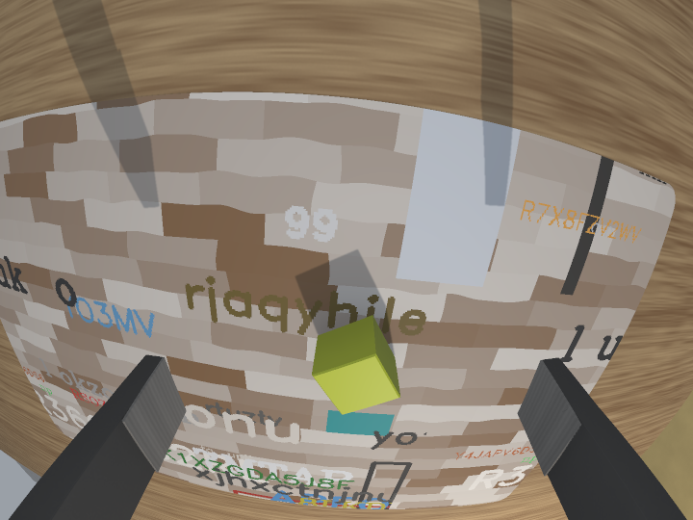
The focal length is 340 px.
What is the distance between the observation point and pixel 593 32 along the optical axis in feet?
0.264

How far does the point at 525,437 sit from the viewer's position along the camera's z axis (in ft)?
0.553

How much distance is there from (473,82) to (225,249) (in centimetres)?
10.6

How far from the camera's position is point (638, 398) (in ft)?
0.529

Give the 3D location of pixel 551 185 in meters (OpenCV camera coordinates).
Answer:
(0.077, -0.028, 0.107)

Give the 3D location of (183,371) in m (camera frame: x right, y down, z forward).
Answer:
(-0.082, 0.056, 0.148)

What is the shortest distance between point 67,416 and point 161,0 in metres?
0.290

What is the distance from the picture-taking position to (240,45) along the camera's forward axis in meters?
0.090

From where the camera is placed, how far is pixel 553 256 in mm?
118

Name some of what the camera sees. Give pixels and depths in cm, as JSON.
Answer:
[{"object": "block", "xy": [356, 366], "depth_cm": 11.0}]

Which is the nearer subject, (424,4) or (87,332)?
(424,4)

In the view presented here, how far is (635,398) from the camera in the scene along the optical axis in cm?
16.1

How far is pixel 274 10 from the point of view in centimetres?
8.5

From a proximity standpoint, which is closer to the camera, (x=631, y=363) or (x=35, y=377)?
(x=631, y=363)

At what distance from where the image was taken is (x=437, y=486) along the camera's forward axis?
0.627ft

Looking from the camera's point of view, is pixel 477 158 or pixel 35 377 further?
pixel 35 377

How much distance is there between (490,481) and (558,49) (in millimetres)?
261

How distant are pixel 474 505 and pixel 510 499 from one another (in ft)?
0.115
